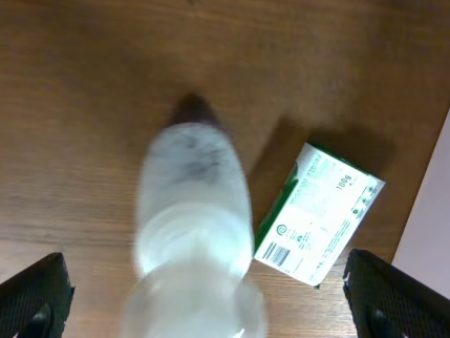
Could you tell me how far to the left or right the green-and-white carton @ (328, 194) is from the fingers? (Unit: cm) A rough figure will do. right: 8
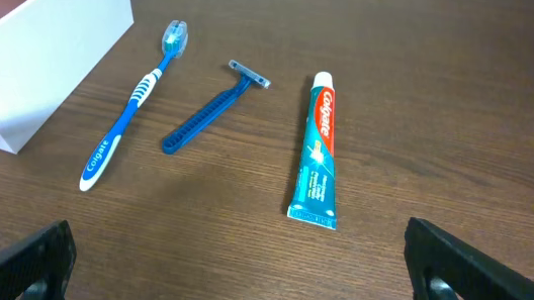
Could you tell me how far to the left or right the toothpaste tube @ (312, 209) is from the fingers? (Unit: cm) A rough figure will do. right: 6
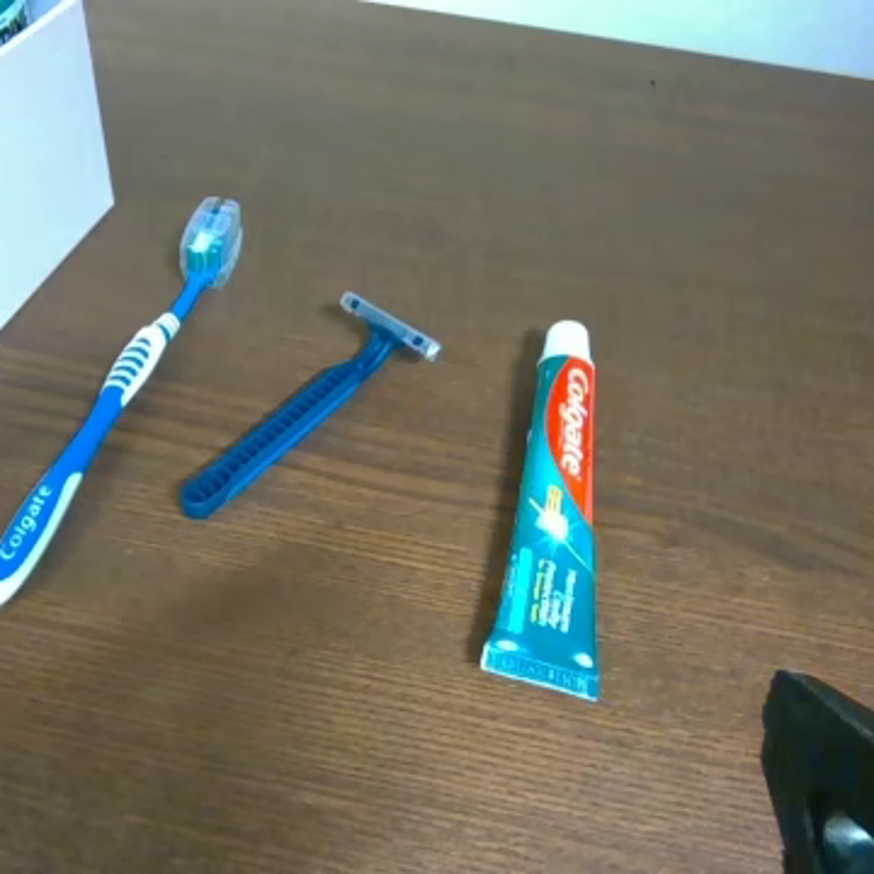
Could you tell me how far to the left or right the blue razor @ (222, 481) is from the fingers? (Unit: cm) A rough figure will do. left: 4
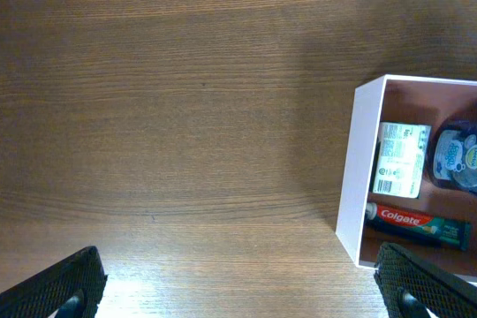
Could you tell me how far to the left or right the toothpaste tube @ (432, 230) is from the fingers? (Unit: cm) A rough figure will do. right: 23
